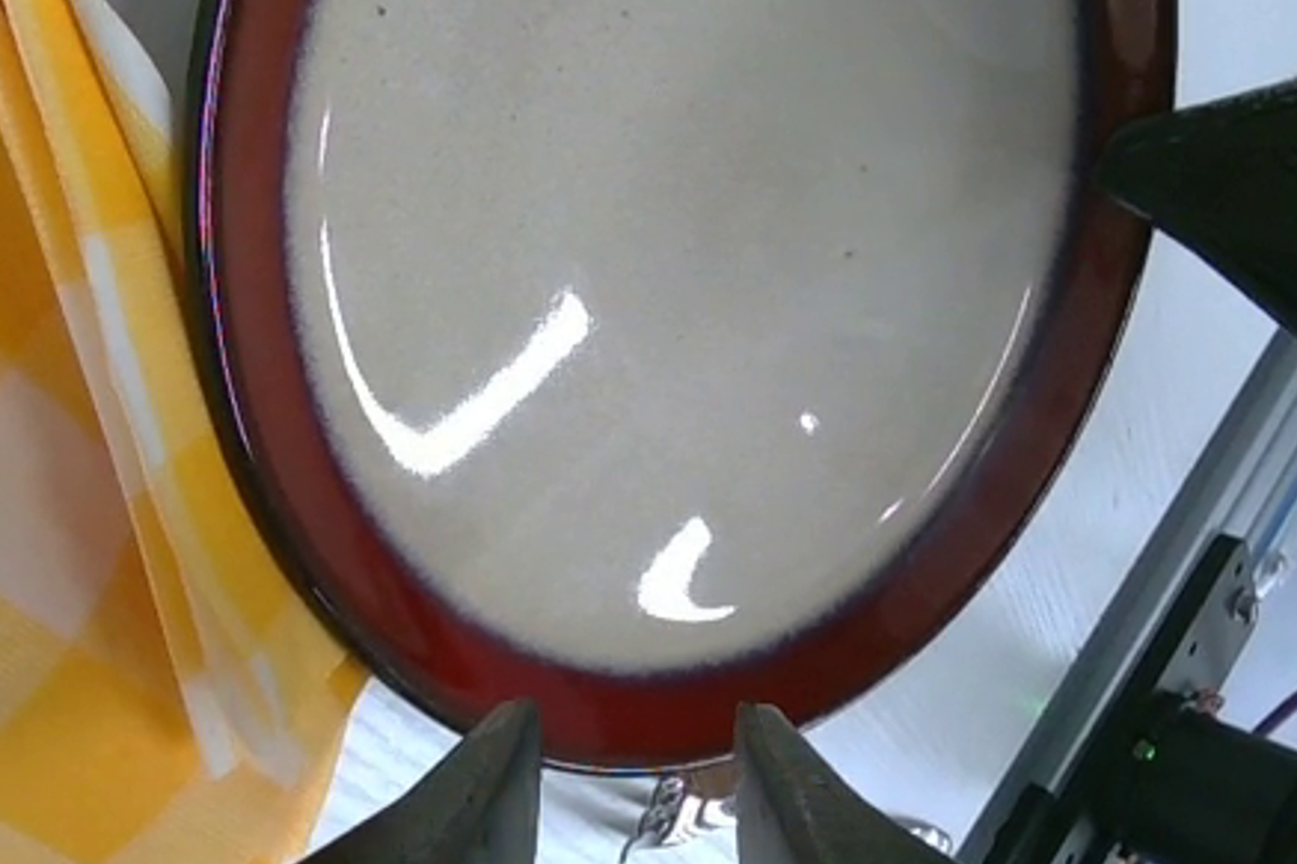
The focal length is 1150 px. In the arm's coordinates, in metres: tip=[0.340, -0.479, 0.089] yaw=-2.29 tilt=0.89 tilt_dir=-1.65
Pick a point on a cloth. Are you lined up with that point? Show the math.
Cloth: pixel (16, 675)
Going straight down, the gripper lands at: (404, 623)
Error right in the picture ≈ -0.052 m
Error up in the picture ≈ 0.003 m
Picture right, in the arm's axes = (cos(yaw), sin(yaw)) = (cos(-2.29), sin(-2.29)) = (-0.659, -0.752)
Picture up, in the arm's axes = (-sin(yaw), cos(yaw)) = (0.752, -0.659)
Move = error right × picture right + error up × picture up = -0.052 × (-0.659, -0.752) + 0.003 × (0.752, -0.659) = (0.037, 0.037) m
Target = tip + move = (0.340, -0.479) + (0.037, 0.037) = (0.377, -0.442) m
Length of the move = √(0.037² + 0.037²) = 0.052 m
Lined up (within 0.02 m)? 0.052 ≥ 0.02, so no
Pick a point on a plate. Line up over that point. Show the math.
Plate: pixel (669, 274)
Going straight down, the gripper lands at: (404, 623)
Error right in the picture ≈ 0.061 m
Error up in the picture ≈ 0.047 m
Picture right, in the arm's axes = (cos(yaw), sin(yaw)) = (cos(-2.29), sin(-2.29)) = (-0.659, -0.752)
Picture up, in the arm's axes = (-sin(yaw), cos(yaw)) = (0.752, -0.659)
Move = error right × picture right + error up × picture up = 0.061 × (-0.659, -0.752) + 0.047 × (0.752, -0.659) = (-0.005, -0.077) m
Target = tip + move = (0.340, -0.479) + (-0.005, -0.077) = (0.335, -0.556) m
Length of the move = √((-0.005)² + (-0.077)²) = 0.077 m
Lined up already (within 0.02 m)? 0.077 ≥ 0.02, so no
